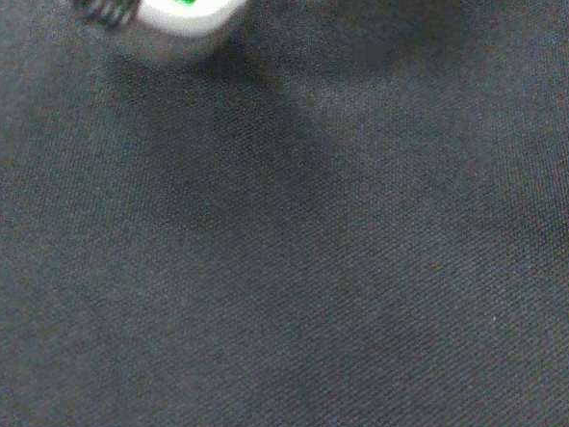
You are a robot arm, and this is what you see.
The spot at pixel (x=223, y=401) has a depth from the camera of 10.1 centimeters.
The spot at pixel (x=380, y=149) has a depth from the camera of 12.3 centimeters.
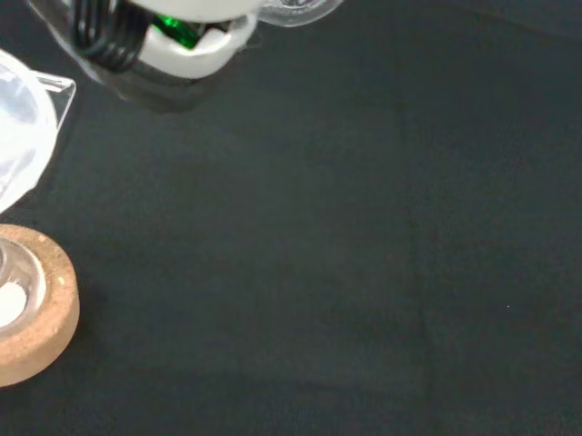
The spot at pixel (x=459, y=138) has a depth from the camera of 46.8 centimeters.
The spot at pixel (x=484, y=381) has a depth from the camera of 34.9 centimeters.
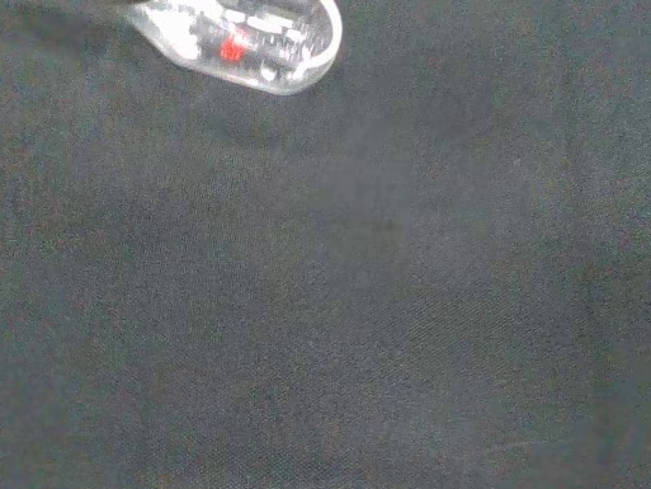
The spot at pixel (x=366, y=3) has a depth from the camera of 26.6 centimeters.
The spot at pixel (x=201, y=18) has a depth from the camera of 24.7 centimeters.
